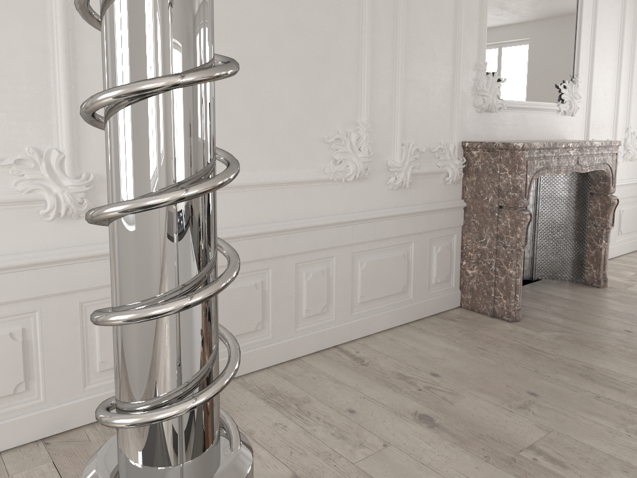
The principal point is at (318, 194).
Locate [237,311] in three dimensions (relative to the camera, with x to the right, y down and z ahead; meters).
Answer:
(-0.43, 0.61, 2.89)

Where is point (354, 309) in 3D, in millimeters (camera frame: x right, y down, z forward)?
(229, 718, 3464)

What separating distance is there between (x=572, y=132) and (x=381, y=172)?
2459mm

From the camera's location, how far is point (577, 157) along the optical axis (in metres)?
4.14

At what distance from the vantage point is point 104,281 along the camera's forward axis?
2437 mm

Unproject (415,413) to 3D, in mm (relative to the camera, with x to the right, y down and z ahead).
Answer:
(457, 1025, 2580)

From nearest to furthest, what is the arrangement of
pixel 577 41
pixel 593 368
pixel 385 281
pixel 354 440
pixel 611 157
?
1. pixel 354 440
2. pixel 593 368
3. pixel 385 281
4. pixel 611 157
5. pixel 577 41

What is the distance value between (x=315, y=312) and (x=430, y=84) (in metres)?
1.69

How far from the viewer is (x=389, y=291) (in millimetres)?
3624

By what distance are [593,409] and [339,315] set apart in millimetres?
1428

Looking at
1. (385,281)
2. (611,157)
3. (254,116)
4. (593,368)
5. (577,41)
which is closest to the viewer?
(254,116)

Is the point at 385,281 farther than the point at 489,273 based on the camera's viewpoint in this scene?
No

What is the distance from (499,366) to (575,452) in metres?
0.83

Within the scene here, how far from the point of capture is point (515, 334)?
3.59 metres

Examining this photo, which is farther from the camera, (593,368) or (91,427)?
(593,368)

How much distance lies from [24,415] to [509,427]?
2088 mm

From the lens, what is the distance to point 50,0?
86.9 inches

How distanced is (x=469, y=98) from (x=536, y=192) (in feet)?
4.35

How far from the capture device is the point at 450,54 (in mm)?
3808

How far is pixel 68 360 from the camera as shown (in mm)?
2384

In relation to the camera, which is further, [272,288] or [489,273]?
[489,273]

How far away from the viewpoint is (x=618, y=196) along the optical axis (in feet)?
18.6

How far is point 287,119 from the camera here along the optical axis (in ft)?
9.84
